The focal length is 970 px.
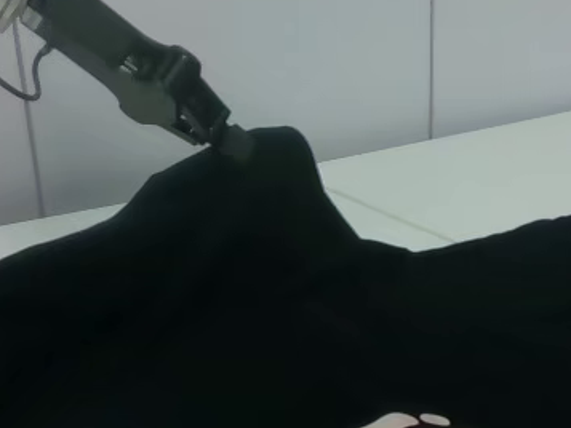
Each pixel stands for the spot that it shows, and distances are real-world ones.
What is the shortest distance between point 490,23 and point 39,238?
0.518 metres

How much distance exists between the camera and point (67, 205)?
33.19 inches

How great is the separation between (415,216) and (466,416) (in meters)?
0.304

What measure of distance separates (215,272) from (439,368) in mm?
152

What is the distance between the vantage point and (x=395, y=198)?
30.58 inches

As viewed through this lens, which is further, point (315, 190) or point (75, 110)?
point (75, 110)

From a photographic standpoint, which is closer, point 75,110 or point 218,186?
point 218,186

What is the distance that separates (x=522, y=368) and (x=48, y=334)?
246mm

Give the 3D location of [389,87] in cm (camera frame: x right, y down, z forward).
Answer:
(10.3, -12.6, 95.9)

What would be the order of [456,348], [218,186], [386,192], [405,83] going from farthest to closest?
[405,83] > [386,192] > [218,186] > [456,348]

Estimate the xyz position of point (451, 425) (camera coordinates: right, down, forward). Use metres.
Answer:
(0.075, 0.096, 0.435)

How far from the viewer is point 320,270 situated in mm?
603

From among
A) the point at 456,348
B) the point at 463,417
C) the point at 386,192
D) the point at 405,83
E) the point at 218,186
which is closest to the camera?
the point at 463,417

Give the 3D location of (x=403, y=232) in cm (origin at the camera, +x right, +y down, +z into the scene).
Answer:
(8.6, 1.3, 69.9)

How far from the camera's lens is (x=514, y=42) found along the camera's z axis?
100.8cm

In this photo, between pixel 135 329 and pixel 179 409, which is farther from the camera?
pixel 135 329

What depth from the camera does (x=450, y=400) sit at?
1.503 feet

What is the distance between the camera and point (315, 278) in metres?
0.598

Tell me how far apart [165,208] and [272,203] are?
6.9 cm

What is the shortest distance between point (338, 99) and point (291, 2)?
4.19 inches

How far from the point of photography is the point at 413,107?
3.211 feet

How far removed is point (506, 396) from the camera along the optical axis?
460mm

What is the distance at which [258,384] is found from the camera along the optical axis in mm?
479
